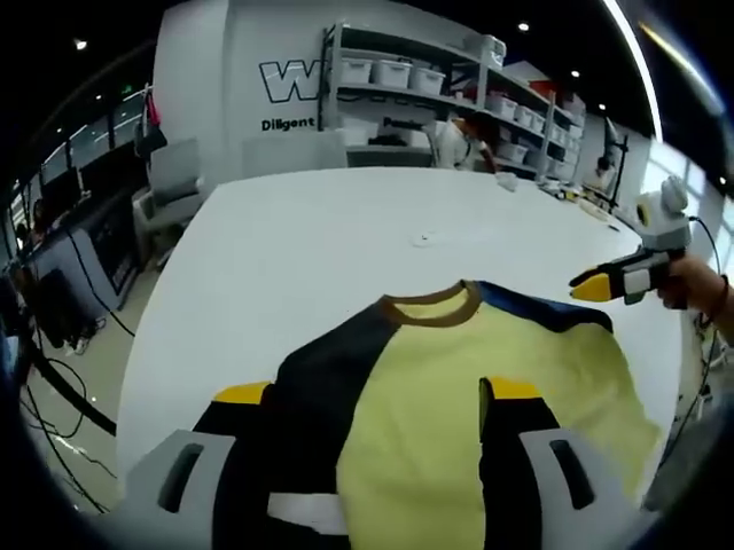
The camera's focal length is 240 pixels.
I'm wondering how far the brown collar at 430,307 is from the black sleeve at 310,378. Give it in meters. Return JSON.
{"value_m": 0.161}
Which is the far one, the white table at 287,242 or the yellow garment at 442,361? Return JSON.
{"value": "white table"}
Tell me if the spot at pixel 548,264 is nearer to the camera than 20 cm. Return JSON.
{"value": false}
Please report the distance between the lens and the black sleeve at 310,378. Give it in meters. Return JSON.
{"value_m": 0.190}
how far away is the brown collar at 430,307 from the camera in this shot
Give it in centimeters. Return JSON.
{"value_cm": 28.3}
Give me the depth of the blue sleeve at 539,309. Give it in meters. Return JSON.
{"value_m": 0.272}
